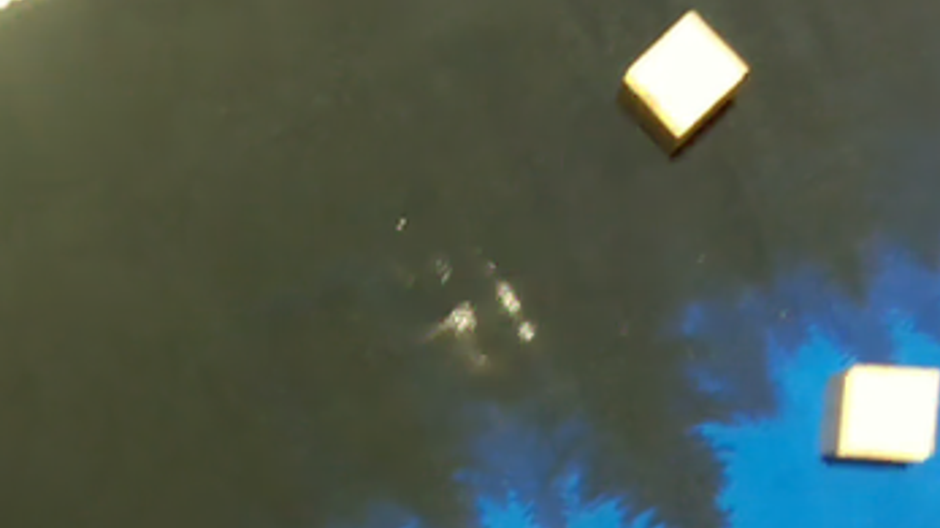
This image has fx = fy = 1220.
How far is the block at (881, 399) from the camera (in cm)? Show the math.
Real size: about 3.3 cm
Opposite edges: (881, 366), (881, 461)
Size in the image = 461 - 366 = 95 px
Depth = focal length * real size / size in the image = 1220 * 3.3 / 95 = 42.4 cm
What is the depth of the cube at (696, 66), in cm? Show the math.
Real size: about 3.4 cm
Opposite edges: (651, 109), (724, 41)
Size in the image = sqrt((724 - 651)^2 + (109 - 41)^2) = 100 px
Depth = focal length * real size / size in the image = 1220 * 3.4 / 100 = 41.5 cm
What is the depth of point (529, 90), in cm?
46.8
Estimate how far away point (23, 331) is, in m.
0.483
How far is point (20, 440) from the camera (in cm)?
48.2
